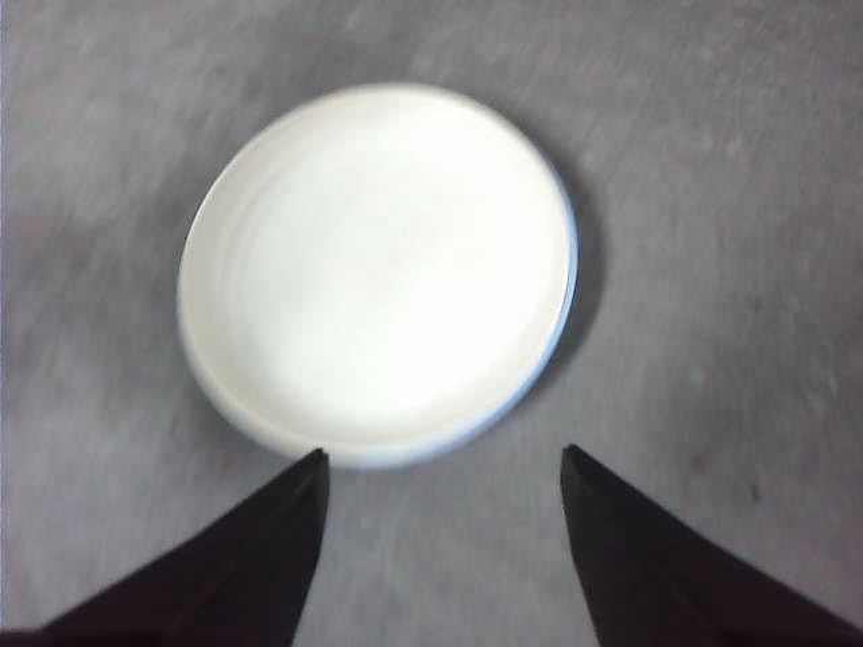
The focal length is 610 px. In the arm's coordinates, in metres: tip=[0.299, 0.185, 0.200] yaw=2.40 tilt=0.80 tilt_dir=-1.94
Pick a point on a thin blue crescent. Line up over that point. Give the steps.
Thin blue crescent: at (571, 283)
Where the gripper would land: (574, 517)
Error right in the picture ≈ 0.010 m
Error up in the picture ≈ 0.100 m
Picture right, in the arm's axes = (cos(yaw), sin(yaw)) = (cos(2.40), sin(2.40)) = (-0.737, 0.675)
Picture up, in the arm's axes = (-sin(yaw), cos(yaw)) = (-0.675, -0.737)
Move = error right · picture right + error up · picture up = 0.010 · (-0.737, 0.675) + 0.100 · (-0.675, -0.737) = (-0.075, -0.067) m
Target = tip + move = (0.299, 0.185) + (-0.075, -0.067) = (0.224, 0.118) m
Distance to move = √((-0.075)² + (-0.067)²) = 0.101 m
Lined up before moving (within 0.02 m)? 0.101 ≥ 0.02, so no
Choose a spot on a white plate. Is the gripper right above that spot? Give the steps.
White plate: at (379, 270)
Where the gripper would land: (574, 517)
Error right in the picture ≈ -0.095 m
Error up in the picture ≈ 0.129 m
Picture right, in the arm's axes = (cos(yaw), sin(yaw)) = (cos(2.40), sin(2.40)) = (-0.737, 0.675)
Picture up, in the arm's axes = (-sin(yaw), cos(yaw)) = (-0.675, -0.737)
Move = error right · picture right + error up · picture up = -0.095 · (-0.737, 0.675) + 0.129 · (-0.675, -0.737) = (-0.017, -0.159) m
Target = tip + move = (0.299, 0.185) + (-0.017, -0.159) = (0.282, 0.026) m
Distance to move = √((-0.017)² + (-0.159)²) = 0.160 m
Lined up (within 0.02 m)? 0.160 ≥ 0.02, so no
